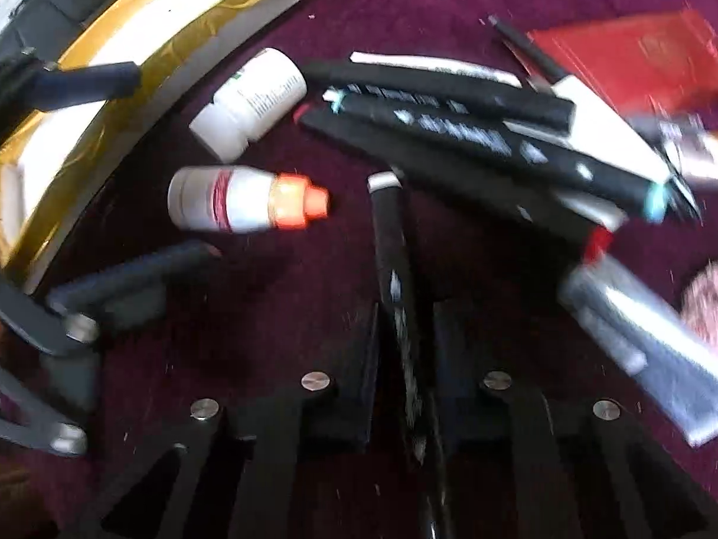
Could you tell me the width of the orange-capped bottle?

3.0 cm

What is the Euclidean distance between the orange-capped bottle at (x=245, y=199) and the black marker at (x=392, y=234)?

6.7 cm

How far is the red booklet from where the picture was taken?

16.6 cm

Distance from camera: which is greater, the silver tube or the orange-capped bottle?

the orange-capped bottle

